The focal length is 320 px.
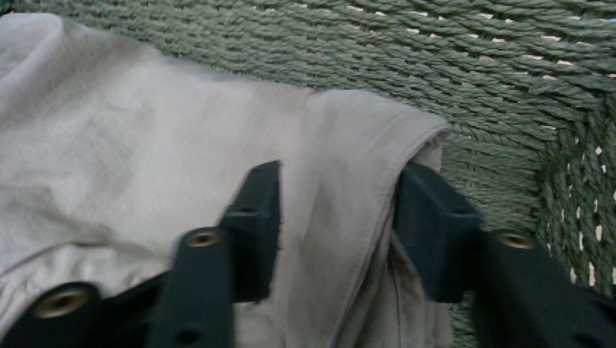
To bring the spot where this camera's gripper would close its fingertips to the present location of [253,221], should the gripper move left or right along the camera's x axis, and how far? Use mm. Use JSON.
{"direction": "left", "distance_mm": 21}

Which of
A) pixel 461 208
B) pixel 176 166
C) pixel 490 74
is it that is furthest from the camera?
pixel 176 166

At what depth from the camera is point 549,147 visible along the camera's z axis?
15.7 cm

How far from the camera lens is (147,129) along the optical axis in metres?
0.171

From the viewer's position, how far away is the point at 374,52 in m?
0.154

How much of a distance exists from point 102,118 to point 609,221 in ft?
0.745

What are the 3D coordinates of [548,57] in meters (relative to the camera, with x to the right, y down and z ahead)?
(0.097, -0.047, 0.126)

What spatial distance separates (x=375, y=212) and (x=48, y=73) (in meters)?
0.180

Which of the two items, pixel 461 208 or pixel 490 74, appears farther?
pixel 490 74

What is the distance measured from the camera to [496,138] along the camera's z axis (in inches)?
6.79

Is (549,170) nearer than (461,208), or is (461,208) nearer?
(461,208)

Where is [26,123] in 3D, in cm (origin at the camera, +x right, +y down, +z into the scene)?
(-13.6, -2.4, 15.2)

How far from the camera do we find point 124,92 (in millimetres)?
177

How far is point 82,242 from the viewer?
133 millimetres

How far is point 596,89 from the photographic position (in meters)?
0.129

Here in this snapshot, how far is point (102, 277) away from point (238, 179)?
74 mm

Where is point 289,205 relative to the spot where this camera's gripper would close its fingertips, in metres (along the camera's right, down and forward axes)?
(-0.016, 0.007, 0.023)

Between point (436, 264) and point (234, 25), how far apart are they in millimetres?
155

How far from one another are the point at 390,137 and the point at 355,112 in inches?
1.10

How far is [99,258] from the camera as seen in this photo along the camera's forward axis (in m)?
0.128

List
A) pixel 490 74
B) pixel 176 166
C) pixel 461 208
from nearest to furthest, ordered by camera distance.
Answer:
pixel 461 208
pixel 490 74
pixel 176 166

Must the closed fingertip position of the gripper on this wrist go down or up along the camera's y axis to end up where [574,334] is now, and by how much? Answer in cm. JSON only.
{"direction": "down", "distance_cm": 1.7}

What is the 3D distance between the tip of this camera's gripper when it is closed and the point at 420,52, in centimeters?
8.3

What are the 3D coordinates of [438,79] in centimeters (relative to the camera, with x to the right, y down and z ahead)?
(6.4, -4.6, 15.4)

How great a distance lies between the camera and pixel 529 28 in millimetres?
119

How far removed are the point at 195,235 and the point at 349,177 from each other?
0.054m

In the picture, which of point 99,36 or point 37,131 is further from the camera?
point 99,36
